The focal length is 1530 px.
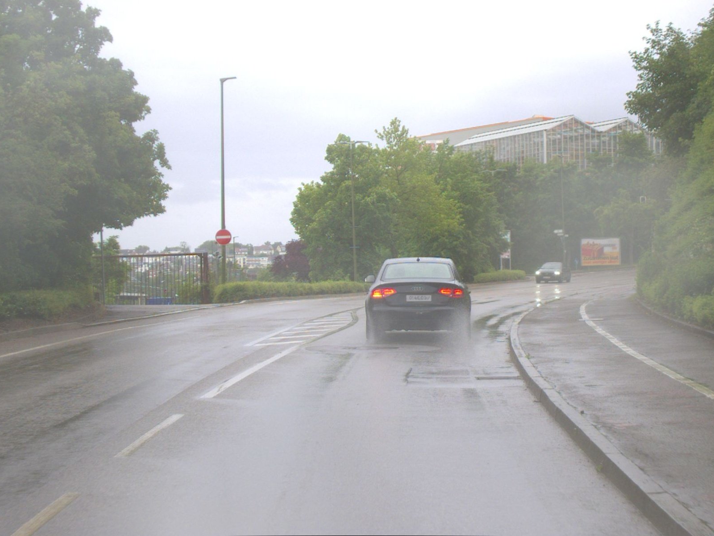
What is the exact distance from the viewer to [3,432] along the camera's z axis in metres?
12.3

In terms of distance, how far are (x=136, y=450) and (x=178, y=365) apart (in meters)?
8.65

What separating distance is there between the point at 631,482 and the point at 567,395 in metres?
5.35

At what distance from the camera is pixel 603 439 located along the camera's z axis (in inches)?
441

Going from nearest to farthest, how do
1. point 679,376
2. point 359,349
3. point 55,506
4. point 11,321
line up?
point 55,506 < point 679,376 < point 359,349 < point 11,321

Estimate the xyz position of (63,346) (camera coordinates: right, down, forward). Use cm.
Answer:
(-459, 122, 2390)

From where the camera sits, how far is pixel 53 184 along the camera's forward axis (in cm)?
3043

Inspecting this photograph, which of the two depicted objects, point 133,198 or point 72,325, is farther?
point 133,198

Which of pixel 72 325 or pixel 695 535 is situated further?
pixel 72 325

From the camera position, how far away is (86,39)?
124 feet

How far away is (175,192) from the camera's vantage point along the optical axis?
37.8 meters

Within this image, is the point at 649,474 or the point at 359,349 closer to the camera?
the point at 649,474

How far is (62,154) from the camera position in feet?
98.7

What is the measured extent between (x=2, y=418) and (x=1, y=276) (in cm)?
1761

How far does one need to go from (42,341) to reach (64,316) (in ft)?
15.7

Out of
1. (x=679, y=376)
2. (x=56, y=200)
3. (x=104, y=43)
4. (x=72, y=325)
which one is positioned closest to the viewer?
(x=679, y=376)

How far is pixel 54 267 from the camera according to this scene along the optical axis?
35.0m

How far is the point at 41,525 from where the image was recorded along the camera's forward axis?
823cm

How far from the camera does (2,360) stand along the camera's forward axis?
20626mm

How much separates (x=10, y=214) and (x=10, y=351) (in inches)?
221

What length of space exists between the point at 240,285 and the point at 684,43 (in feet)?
65.2

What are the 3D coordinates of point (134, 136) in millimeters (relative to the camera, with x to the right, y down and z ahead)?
(-5044, -2960, 34682)

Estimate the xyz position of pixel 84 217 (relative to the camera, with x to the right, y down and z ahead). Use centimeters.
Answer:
(-660, -122, 3696)
